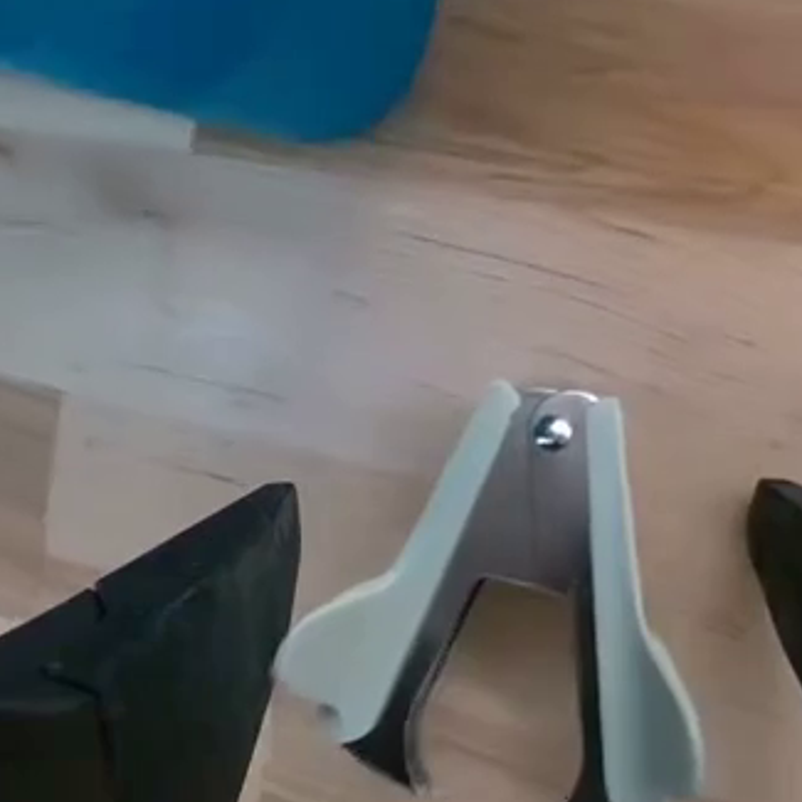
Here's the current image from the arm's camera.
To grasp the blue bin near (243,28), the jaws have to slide left.
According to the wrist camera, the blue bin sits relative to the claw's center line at 6.3 centimetres up.
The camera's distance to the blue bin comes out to 12.8 centimetres.
